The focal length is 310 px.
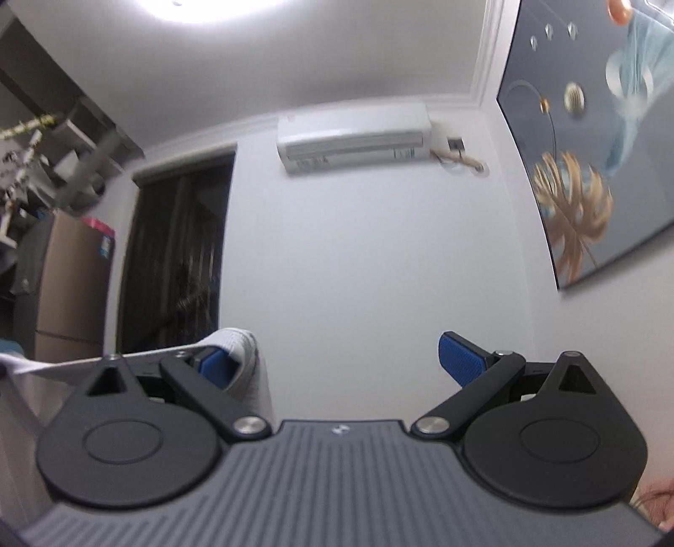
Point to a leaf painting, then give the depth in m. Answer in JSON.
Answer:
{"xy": [589, 160], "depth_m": 0.716}

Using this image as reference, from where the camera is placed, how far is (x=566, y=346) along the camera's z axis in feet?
3.134

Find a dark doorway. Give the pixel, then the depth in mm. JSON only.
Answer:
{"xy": [177, 256], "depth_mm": 1796}

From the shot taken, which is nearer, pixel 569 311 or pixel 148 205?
pixel 569 311

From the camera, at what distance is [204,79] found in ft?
4.401

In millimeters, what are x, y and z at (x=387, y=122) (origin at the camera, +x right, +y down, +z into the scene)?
(217, -670, 1381)

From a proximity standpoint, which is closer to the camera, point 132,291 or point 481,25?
point 481,25

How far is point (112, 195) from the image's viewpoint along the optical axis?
1937mm

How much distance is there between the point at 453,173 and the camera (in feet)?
5.142

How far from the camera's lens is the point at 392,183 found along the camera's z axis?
1600 mm

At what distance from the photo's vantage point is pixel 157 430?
1.89 inches

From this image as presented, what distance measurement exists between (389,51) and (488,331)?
55.33 inches

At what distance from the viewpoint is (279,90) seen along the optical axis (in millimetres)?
1493

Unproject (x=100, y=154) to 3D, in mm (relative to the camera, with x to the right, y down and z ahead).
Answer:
(-1691, -763, 1612)

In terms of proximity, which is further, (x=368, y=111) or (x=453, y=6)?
(x=368, y=111)

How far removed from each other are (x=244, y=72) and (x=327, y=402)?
5.478 ft

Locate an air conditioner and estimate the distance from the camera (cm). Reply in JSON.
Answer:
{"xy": [353, 136], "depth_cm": 140.0}

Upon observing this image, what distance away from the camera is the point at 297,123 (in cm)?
144.8

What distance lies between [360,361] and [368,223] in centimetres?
66.9

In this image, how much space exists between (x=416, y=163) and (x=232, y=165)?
1.132m
